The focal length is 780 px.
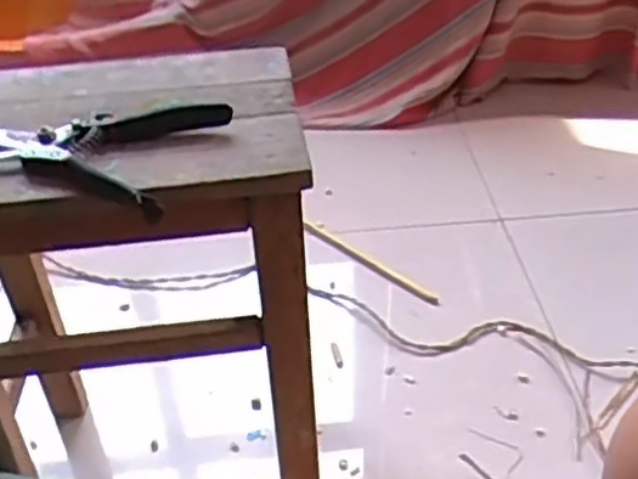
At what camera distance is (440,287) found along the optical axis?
145.2 centimetres

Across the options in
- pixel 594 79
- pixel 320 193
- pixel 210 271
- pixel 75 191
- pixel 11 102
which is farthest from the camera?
pixel 594 79

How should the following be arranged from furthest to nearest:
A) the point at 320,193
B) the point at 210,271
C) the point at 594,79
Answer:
1. the point at 594,79
2. the point at 320,193
3. the point at 210,271

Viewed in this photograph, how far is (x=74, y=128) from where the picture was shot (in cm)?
64.2

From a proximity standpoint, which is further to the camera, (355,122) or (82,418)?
(355,122)

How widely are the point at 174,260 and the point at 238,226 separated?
579mm

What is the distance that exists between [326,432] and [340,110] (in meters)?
0.988

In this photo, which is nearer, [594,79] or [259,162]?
[259,162]

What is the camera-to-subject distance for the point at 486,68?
1.612m

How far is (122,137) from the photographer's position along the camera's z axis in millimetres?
648

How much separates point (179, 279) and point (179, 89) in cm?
54.6

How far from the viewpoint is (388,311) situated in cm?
113.6

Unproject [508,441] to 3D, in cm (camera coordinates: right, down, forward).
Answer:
(23.1, 24.6, 94.6)

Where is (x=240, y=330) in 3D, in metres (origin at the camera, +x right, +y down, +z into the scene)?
(-0.071, 0.082, 0.710)

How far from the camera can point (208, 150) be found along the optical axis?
25.22 inches

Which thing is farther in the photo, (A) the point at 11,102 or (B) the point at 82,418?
(B) the point at 82,418

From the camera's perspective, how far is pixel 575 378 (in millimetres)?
1024

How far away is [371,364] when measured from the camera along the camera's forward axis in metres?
1.068

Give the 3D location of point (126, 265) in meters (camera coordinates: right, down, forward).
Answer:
(-0.297, 0.040, 1.219)

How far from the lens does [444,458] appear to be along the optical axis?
922 millimetres

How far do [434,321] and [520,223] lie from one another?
296mm

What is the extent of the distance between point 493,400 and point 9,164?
659 millimetres

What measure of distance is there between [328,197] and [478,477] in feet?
2.247
